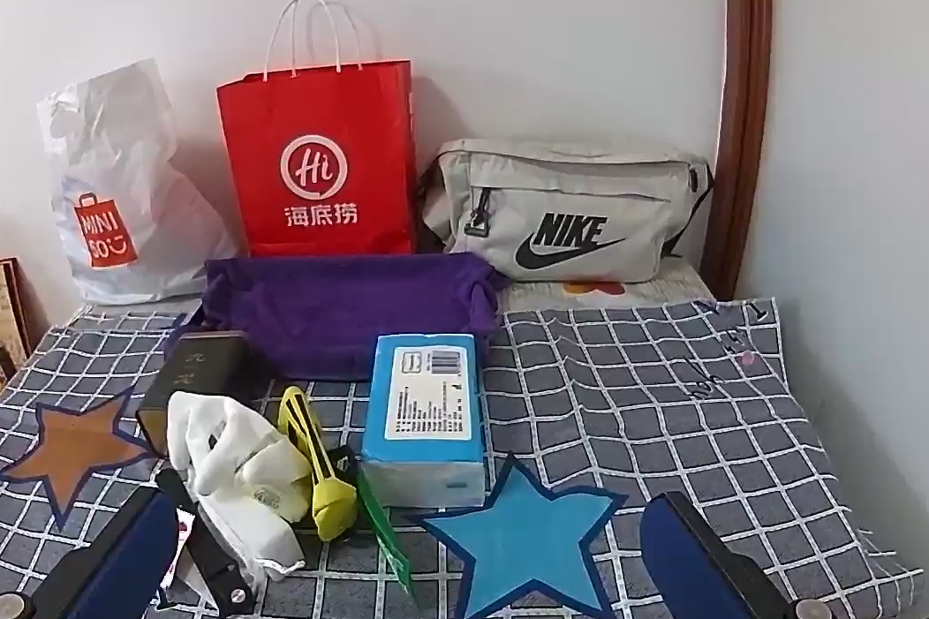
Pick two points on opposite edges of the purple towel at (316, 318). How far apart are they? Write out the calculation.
True span ≈ 34.0 cm
Endpoints: (206, 321), (498, 314)
Span in the image = √((498 − 206)² + (321 − 314)²) = 292 px
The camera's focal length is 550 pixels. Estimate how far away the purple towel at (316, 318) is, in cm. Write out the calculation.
Distance = focal length × true span / span in the image = 550 × 34.0 / 292 = 64.0 cm
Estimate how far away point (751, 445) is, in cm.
42.3
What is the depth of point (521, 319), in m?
0.62
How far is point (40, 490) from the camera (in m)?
0.42
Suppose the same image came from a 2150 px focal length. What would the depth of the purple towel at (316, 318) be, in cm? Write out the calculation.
Distance = focal length × true span / span in the image = 2150 × 34.0 / 292 = 250.3 cm
